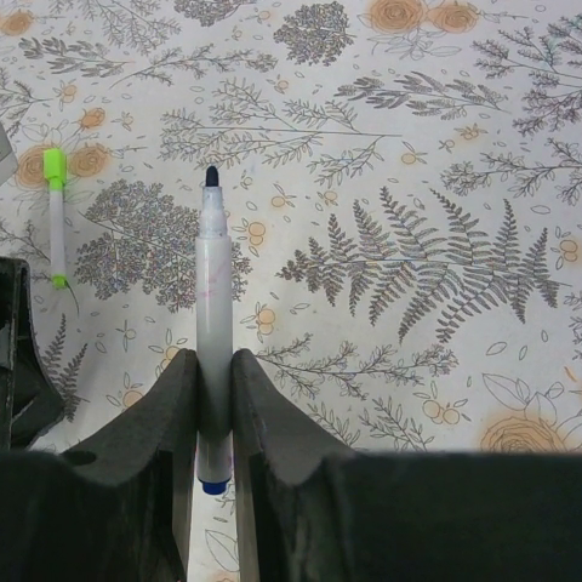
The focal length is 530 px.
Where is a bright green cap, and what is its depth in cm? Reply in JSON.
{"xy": [52, 154], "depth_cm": 38.0}
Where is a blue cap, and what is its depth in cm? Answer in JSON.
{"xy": [214, 488], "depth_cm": 13.7}
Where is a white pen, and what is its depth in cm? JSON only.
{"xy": [214, 247], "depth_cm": 12.9}
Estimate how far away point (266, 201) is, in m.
0.35
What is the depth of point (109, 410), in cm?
31.7
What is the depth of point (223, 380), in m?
0.13
